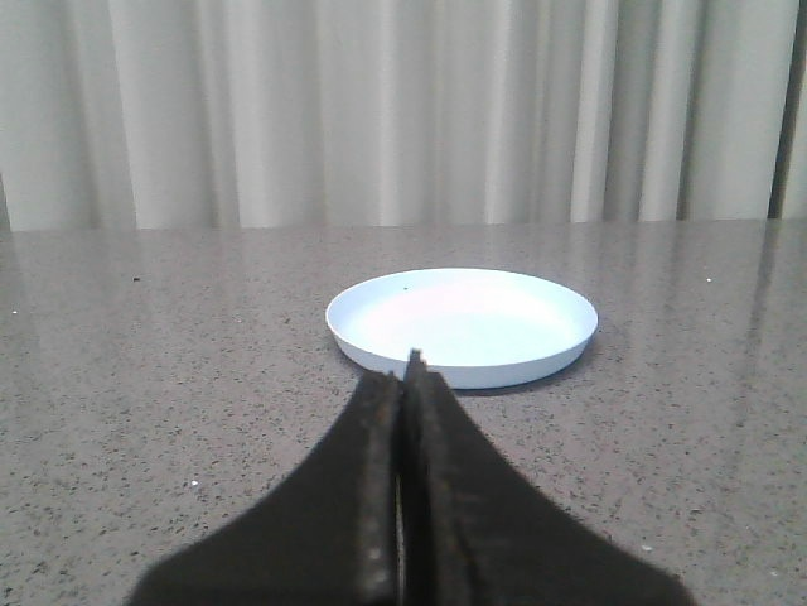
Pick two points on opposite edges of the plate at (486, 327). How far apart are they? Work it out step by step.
Physical size ≈ 17.4 cm
Opposite edges: (330, 328), (594, 328)
Apparent size = 594 - 330 = 264 px
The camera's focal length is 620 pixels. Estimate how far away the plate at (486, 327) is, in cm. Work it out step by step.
Depth = focal length * physical size / apparent size = 620 * 17.4 / 264 = 40.9 cm
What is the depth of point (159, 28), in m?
0.71
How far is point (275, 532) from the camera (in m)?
0.07
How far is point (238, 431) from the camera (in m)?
0.32
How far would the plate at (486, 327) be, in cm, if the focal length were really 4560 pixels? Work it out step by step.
Depth = focal length * physical size / apparent size = 4560 * 17.4 / 264 = 300.5 cm
